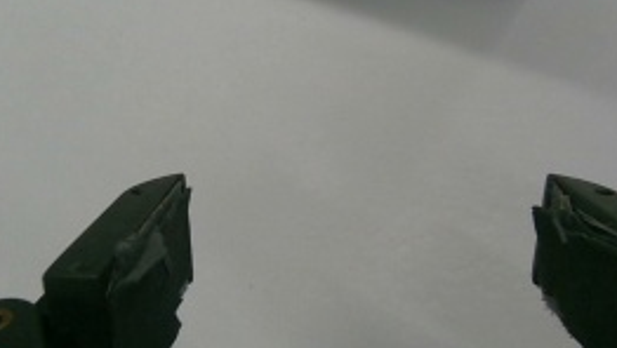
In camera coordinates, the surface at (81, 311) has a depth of 6.7 cm.
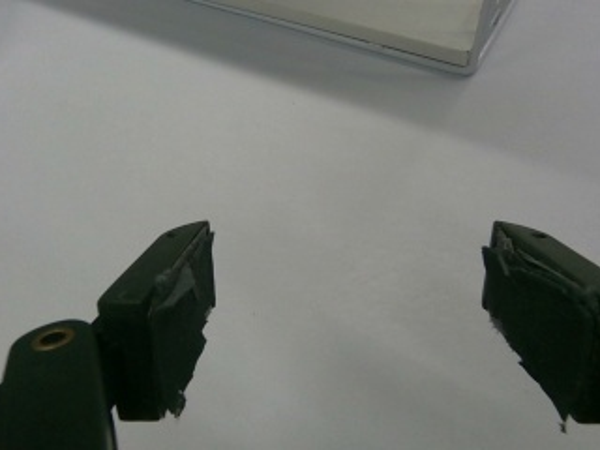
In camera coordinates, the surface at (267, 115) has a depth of 23.4 cm.
